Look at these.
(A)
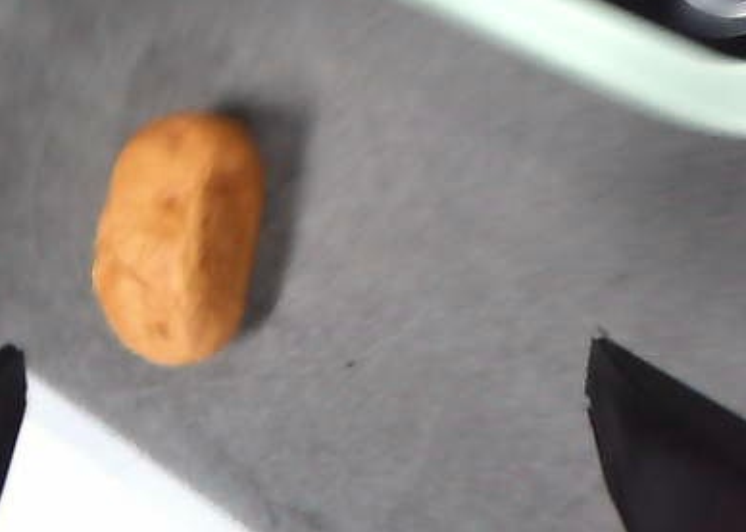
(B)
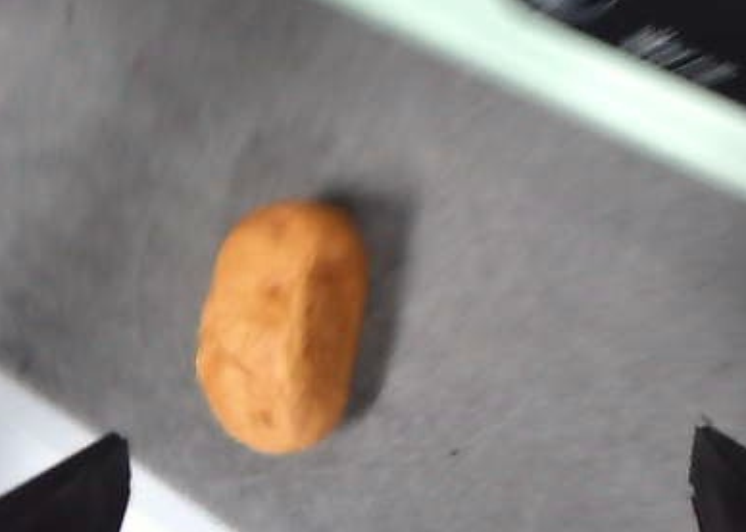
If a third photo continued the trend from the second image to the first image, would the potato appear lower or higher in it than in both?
higher
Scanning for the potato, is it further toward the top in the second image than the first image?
no
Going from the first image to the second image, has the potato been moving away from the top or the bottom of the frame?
the top
